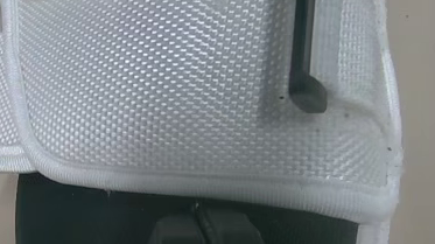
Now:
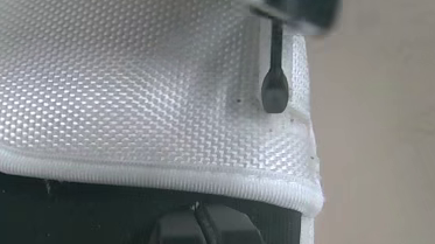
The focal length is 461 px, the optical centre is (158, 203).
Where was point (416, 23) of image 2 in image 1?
out of view
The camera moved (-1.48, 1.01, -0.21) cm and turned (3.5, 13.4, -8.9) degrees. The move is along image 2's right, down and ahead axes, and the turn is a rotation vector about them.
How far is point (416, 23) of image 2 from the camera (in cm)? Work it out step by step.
Match in image 1: out of view, so can't triangulate
Depth ≈ 13.8 cm
